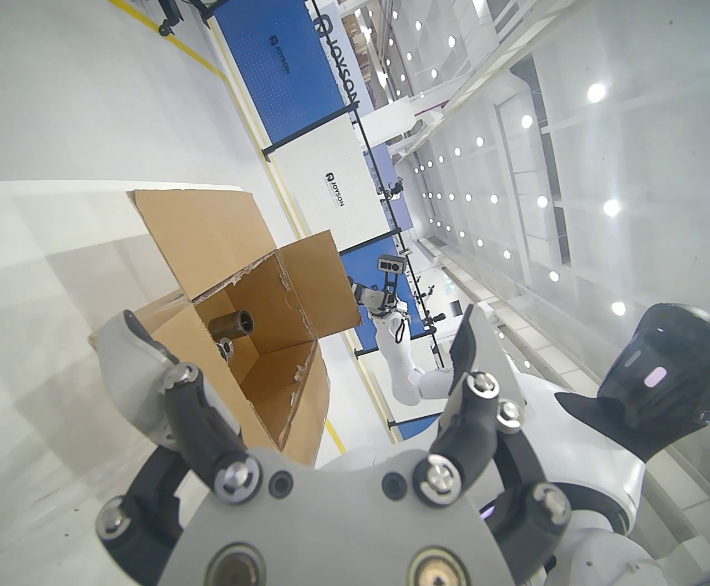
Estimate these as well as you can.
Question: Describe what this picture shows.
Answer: A tilted wrist-camera view shows a grey gripper near a cardboard box with cylindrical metal-looking parts inside, with a white robot with a dark head and another robot arm in a bright indoor hall.

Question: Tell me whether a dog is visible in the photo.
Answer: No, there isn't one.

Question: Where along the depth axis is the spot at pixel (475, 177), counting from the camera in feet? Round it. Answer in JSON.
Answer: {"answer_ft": 22}

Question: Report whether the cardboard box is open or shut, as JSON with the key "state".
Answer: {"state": "open"}

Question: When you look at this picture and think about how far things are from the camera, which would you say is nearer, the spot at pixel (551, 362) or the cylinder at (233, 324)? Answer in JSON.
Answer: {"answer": "cylinder at (233, 324)"}

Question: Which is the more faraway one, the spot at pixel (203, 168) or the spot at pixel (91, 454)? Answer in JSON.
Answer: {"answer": "spot at pixel (203, 168)"}

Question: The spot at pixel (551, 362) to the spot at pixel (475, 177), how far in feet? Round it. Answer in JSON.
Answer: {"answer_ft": 15}

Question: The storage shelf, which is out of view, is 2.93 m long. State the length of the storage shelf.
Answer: The storage shelf is 2.93 m long.

